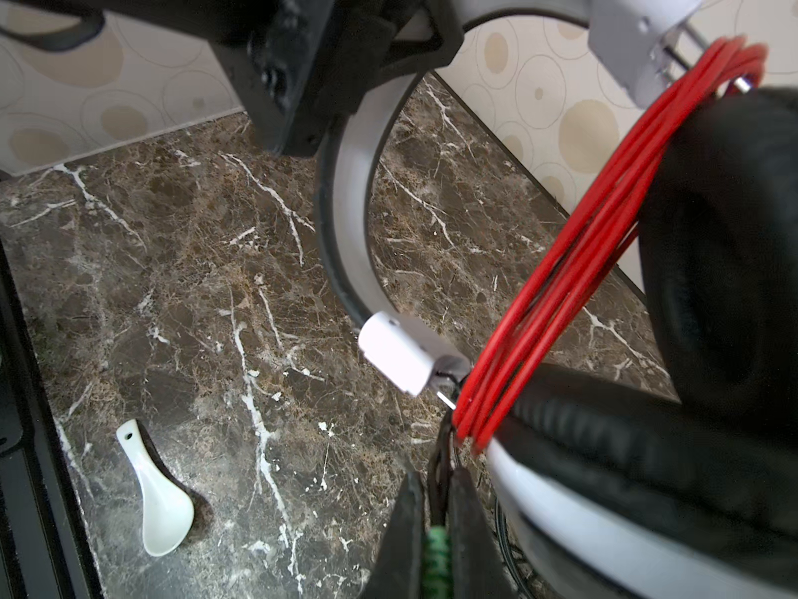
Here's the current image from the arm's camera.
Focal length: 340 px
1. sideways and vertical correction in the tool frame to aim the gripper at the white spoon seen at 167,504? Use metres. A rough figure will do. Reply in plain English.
The in-plane displacement from the gripper axis to the white spoon seen at 167,504 amounts to 0.26 m left and 0.23 m down.
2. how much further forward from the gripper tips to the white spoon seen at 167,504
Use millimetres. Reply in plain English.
The approach depth from the fingertips to the white spoon seen at 167,504 is about 145 mm.
